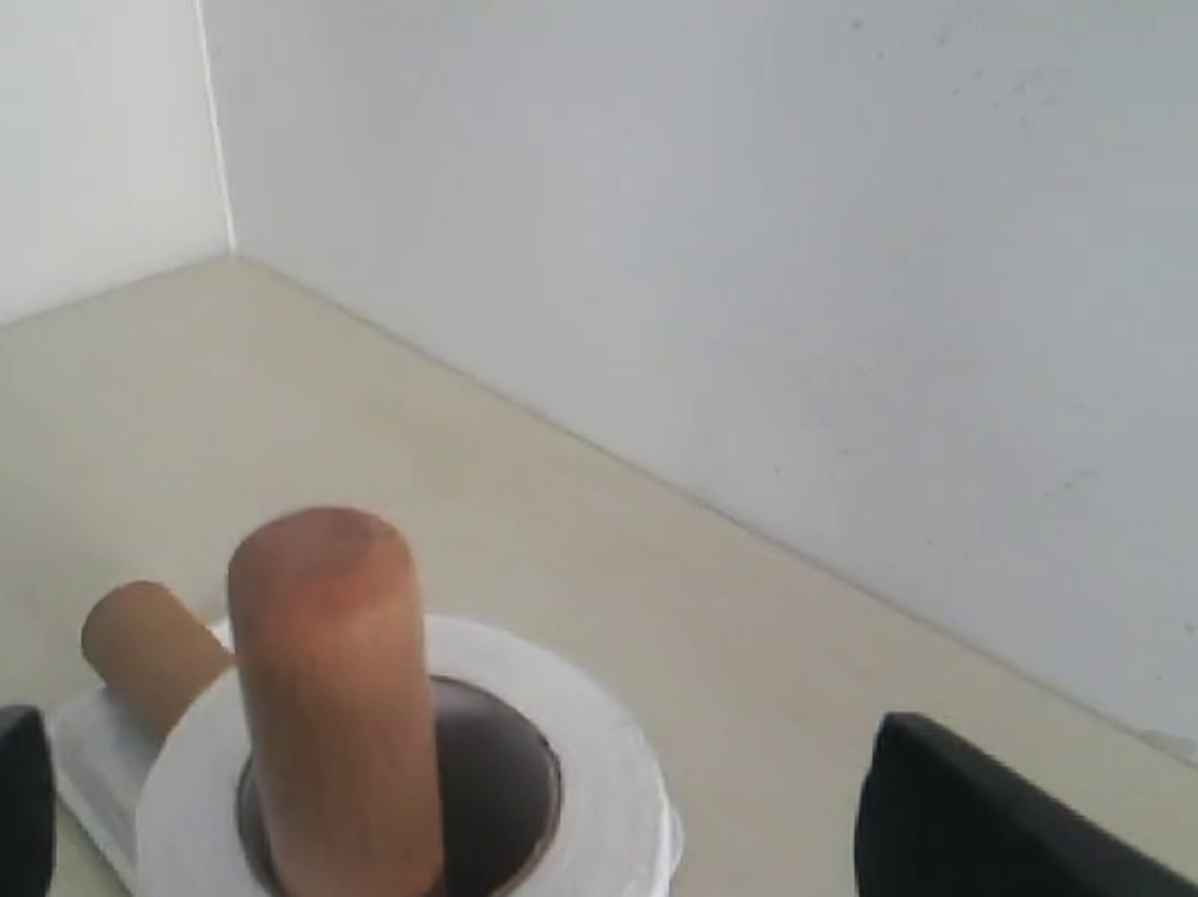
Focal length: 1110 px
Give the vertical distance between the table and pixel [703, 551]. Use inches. Its height is 0.0in.
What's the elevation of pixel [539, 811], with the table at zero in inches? It's 10.6in up.
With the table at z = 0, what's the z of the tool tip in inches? I'd estimate 12.2in.
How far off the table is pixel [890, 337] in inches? Its height is 6.0in.
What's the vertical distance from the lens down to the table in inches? The camera is at 15.9in.
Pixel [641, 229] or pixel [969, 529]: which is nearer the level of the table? It's pixel [969, 529].
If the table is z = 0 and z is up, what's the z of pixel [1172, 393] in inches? Its height is 6.7in.
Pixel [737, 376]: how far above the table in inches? It's 3.8in up.
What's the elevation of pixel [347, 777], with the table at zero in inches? Its height is 11.6in.
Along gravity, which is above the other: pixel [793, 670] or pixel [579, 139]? It's pixel [579, 139].
